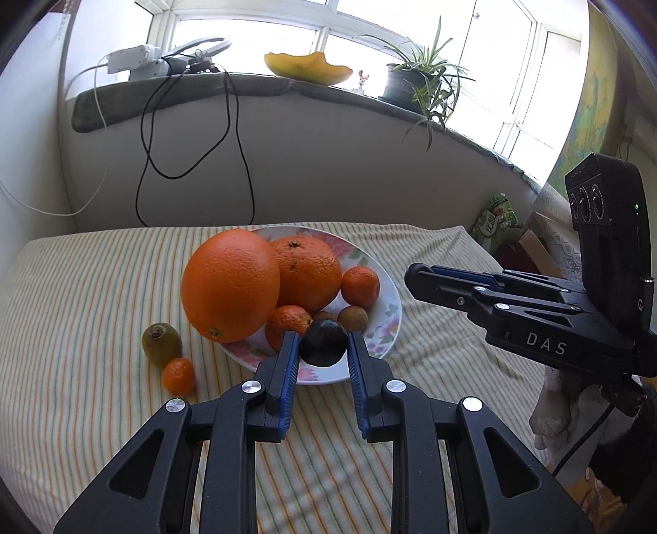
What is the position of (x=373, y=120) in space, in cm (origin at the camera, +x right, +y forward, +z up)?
(9.3, 45.5, 30.4)

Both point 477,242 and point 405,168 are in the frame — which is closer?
point 405,168

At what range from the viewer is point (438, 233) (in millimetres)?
426

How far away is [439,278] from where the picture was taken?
147mm

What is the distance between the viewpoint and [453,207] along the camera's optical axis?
0.709 meters

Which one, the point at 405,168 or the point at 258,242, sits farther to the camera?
the point at 405,168

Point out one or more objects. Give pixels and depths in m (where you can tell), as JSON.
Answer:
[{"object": "striped cloth", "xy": [81, 309]}, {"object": "floral plate", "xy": [393, 317], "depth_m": 0.215}, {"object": "potted plant", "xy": [411, 88]}, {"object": "tiny mandarin", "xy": [179, 375], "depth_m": 0.139}, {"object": "green kiwi", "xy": [162, 344], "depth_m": 0.147}, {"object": "dark plum", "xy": [323, 350], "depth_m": 0.112}]

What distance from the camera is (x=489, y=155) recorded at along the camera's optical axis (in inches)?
23.61

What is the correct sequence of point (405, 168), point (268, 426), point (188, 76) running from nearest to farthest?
point (268, 426) < point (188, 76) < point (405, 168)

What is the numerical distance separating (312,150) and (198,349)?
0.420 metres

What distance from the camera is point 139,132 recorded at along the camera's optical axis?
0.302 m

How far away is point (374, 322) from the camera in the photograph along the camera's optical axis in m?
0.217

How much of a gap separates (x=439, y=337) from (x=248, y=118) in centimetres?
44.6

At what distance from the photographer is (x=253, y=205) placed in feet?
1.658

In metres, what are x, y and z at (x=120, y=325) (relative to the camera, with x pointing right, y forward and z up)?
(-0.184, 0.164, -0.051)

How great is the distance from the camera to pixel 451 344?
24.3 centimetres

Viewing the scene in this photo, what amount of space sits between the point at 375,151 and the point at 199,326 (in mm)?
507

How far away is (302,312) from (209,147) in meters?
0.374
